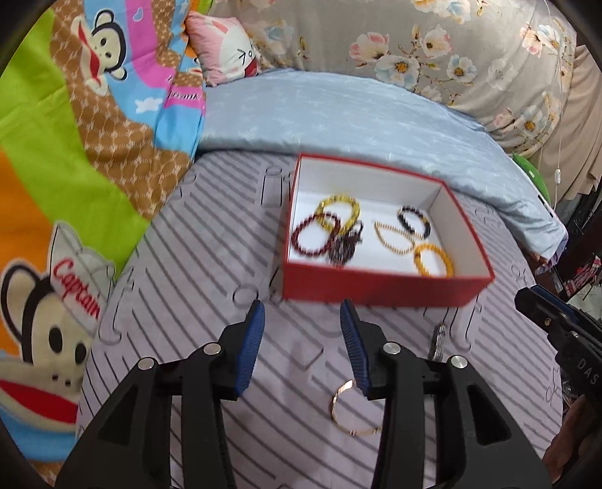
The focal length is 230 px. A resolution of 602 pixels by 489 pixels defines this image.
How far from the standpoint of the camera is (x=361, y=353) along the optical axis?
0.08 m

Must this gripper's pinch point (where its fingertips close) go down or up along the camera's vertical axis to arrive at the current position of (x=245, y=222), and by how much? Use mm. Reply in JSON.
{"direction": "up", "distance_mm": 62}

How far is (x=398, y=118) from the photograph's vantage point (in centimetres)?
59.7

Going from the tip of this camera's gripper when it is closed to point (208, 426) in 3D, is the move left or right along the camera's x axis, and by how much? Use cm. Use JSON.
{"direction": "left", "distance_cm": 2.3}

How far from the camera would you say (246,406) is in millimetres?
155

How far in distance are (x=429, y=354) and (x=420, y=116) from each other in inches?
33.67

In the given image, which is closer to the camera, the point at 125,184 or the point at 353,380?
the point at 353,380

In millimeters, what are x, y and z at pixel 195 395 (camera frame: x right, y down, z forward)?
(-30, 44, 51)

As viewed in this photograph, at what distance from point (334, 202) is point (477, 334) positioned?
10.62 inches

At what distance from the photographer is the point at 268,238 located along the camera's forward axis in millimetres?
276

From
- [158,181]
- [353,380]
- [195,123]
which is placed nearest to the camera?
[353,380]

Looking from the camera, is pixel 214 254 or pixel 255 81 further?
pixel 255 81

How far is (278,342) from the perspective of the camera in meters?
0.20

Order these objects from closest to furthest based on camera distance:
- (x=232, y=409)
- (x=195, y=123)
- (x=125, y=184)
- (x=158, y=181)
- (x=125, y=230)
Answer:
(x=232, y=409), (x=125, y=230), (x=125, y=184), (x=158, y=181), (x=195, y=123)

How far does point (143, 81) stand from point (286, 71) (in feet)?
2.43

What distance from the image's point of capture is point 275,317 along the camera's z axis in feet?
0.70

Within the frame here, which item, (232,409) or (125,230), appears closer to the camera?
(232,409)

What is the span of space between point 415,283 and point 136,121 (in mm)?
485

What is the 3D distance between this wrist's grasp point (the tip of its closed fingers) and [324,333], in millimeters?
93

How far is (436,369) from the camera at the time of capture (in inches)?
2.58

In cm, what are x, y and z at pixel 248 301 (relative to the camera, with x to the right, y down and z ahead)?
(-5.2, 5.6, 21.9)

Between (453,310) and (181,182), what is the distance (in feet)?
1.43

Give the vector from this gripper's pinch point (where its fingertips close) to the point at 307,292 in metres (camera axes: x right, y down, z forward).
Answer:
(0.006, 0.009, 0.078)

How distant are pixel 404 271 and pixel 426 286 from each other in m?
0.07

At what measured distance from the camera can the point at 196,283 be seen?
223mm

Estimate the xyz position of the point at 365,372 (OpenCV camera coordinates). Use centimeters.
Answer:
(2.2, 4.4, 6.8)

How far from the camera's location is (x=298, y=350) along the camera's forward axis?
193 millimetres
